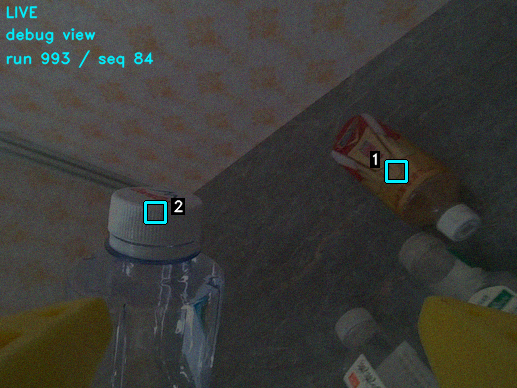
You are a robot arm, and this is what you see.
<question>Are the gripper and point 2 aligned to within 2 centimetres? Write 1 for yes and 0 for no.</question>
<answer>0</answer>
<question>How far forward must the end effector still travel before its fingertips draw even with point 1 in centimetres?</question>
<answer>21.8 centimetres</answer>
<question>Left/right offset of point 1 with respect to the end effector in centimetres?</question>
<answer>Right 13.2 centimetres</answer>
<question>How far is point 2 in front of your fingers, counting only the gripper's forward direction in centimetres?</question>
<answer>2.3 centimetres</answer>
